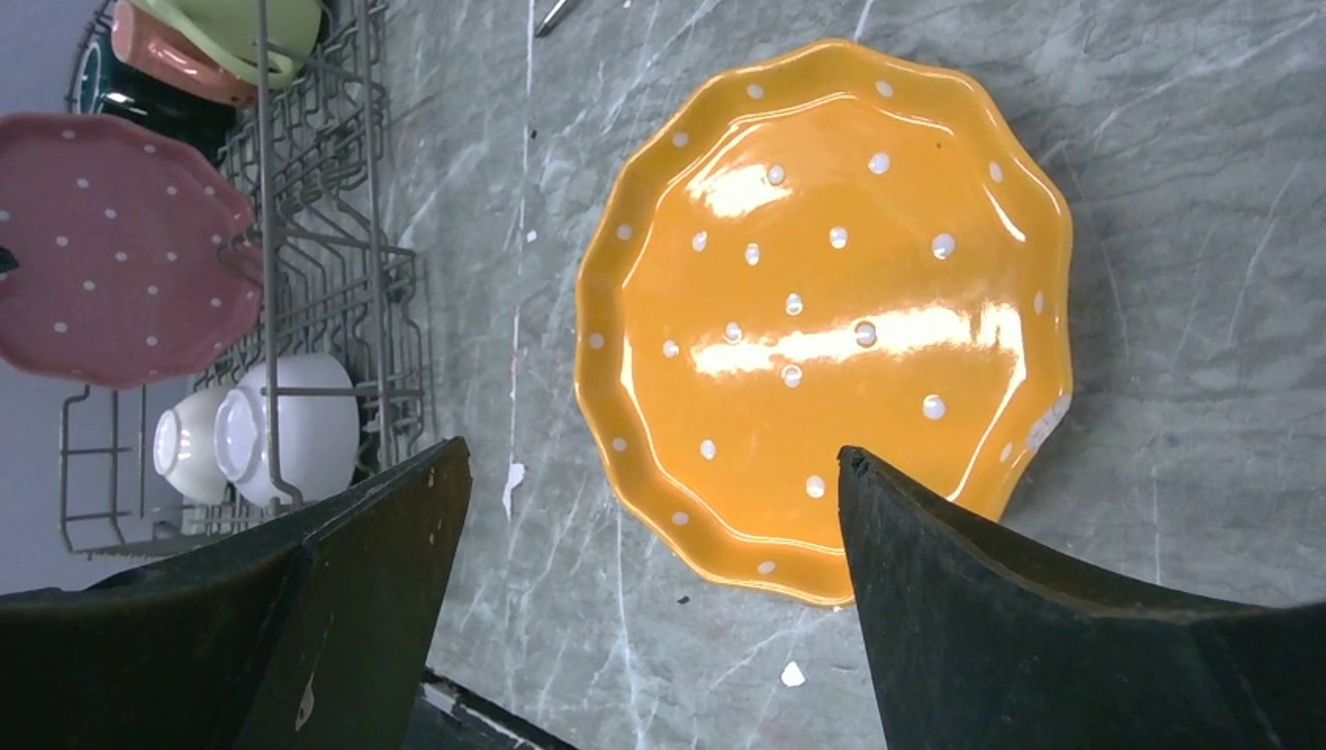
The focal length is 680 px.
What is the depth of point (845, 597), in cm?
22.4
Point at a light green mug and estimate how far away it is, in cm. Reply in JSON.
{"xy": [232, 46], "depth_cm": 45.7}
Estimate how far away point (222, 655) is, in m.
0.069
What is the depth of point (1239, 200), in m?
0.182
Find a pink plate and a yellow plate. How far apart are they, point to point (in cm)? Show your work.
Pink plate: pixel (125, 305), depth ≈ 47.5 cm
Yellow plate: pixel (821, 288), depth ≈ 24.6 cm
Offset across the image ≈ 44.3 cm
Depth offset = 47.5 − 24.6 = 22.9 cm
Straight-line distance = √(offset across the image² + depth offset²) = √(44.3² + 22.9²) = 49.9 cm
